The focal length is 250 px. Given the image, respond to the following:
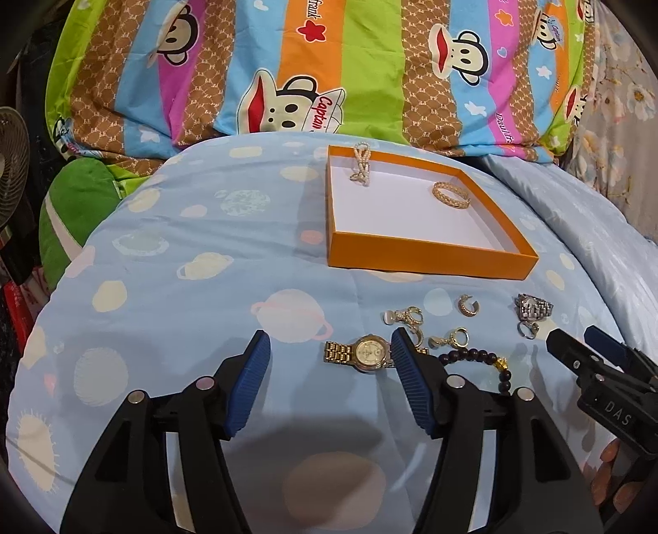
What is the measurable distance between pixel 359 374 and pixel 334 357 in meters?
0.017

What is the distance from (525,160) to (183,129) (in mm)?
895

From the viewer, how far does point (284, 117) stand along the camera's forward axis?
42.5cm

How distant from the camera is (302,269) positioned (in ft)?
0.598

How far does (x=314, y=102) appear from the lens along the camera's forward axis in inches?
16.95

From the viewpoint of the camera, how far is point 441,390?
72 millimetres

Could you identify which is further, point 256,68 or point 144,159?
point 144,159

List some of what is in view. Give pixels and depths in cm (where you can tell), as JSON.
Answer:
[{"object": "small hoop", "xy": [467, 307]}, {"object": "gold bangle", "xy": [451, 194]}, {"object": "gold watch", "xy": [361, 351], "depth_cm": 13.6}, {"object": "green plush", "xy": [78, 205]}, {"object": "orange tray", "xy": [428, 256], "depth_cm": 17.7}, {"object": "monkey-print quilt", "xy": [329, 70], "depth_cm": 40.6}]

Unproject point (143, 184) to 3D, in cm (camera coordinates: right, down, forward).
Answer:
(-25.0, -11.2, 26.0)

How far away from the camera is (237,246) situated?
195 millimetres

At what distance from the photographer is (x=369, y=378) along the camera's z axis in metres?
0.130

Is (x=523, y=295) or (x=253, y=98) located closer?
(x=523, y=295)

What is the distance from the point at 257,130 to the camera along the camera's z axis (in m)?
0.429

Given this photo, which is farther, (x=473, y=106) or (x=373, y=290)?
(x=473, y=106)

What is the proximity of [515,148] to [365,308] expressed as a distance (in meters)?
0.685

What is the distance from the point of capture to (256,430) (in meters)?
0.102

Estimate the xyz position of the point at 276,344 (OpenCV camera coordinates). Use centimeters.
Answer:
(-3.0, 4.4, 13.9)

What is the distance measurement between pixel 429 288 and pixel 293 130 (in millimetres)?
407
